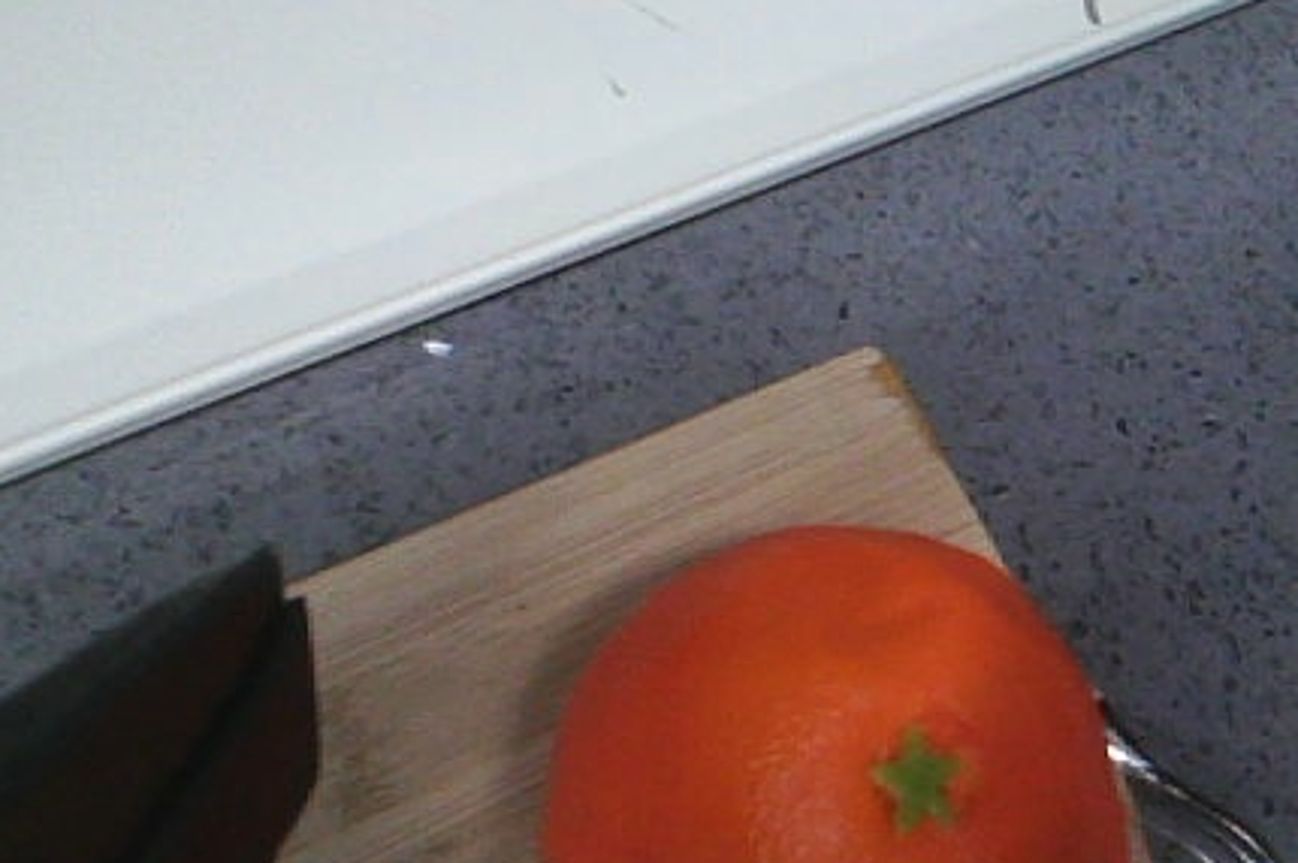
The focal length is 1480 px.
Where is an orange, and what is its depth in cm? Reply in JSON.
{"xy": [837, 834], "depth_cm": 15.6}
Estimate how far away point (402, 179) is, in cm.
25.8
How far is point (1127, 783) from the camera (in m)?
0.227
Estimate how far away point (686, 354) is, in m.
0.254
